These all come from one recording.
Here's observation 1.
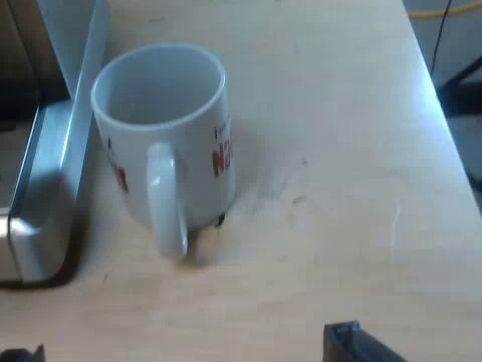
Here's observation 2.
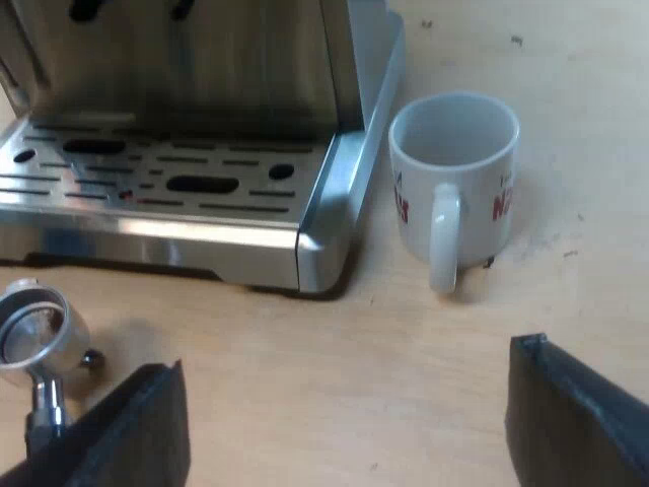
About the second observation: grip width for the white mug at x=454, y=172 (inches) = 3
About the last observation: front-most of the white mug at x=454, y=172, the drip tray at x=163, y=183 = white mug
